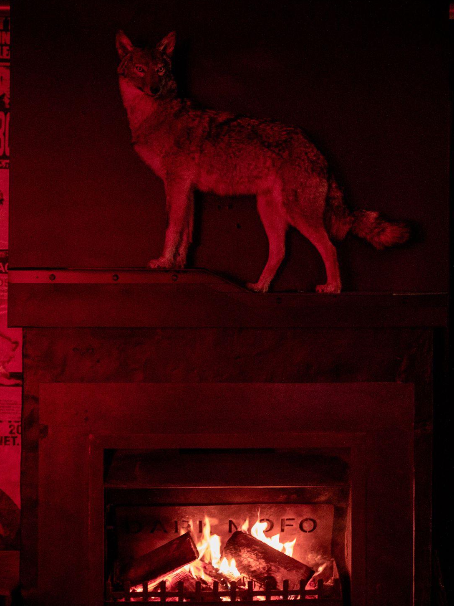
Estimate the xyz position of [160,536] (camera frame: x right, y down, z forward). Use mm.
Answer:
(-206, 718, 1817)

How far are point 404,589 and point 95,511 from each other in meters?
0.92

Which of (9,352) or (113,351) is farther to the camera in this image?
(9,352)

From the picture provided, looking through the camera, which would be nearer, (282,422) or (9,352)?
(282,422)

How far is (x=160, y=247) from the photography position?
5.75 ft

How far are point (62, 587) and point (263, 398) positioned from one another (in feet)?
2.59

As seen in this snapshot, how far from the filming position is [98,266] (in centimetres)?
175

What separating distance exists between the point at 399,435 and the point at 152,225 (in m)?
0.95

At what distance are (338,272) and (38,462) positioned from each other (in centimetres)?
103

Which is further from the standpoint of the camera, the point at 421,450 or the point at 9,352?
the point at 9,352

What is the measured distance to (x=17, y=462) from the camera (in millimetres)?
2046

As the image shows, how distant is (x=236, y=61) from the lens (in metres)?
1.79

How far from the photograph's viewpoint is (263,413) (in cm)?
172

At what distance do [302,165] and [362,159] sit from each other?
0.19 metres

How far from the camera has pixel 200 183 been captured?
1.76m

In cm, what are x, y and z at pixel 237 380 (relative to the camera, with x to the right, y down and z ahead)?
(3, 23, 173)

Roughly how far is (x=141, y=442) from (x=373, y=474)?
68cm

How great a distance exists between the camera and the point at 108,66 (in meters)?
1.77

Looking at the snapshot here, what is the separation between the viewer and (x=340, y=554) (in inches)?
72.2

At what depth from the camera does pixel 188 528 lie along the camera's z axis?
71.9 inches

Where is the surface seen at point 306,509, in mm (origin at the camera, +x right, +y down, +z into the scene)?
(247, 642, 1836)
